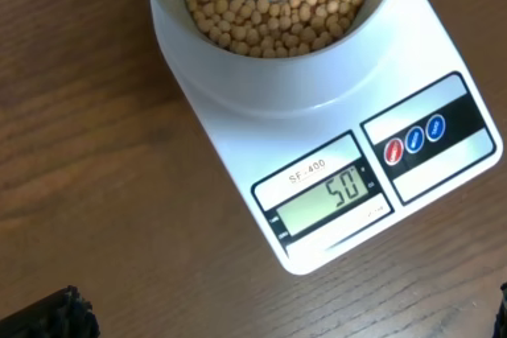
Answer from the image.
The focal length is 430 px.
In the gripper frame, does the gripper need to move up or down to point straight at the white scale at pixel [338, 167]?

down

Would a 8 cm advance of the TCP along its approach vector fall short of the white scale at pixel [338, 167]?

yes

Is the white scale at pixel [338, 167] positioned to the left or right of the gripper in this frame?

right

